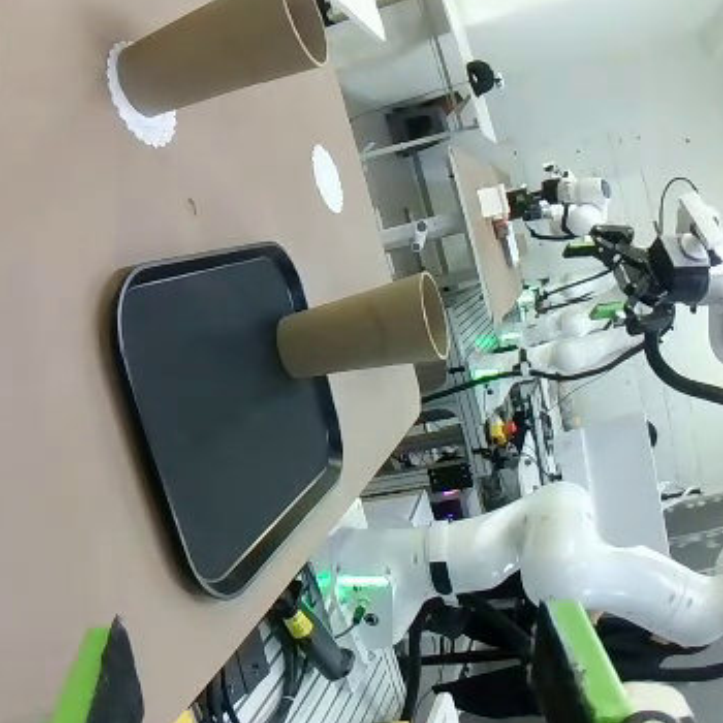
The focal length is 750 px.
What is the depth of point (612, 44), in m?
4.404
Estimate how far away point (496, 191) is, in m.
2.739
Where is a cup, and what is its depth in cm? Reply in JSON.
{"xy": [257, 34], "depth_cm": 51.8}
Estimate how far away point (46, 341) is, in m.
0.440
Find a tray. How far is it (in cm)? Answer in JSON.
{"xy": [240, 436], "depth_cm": 64.4}
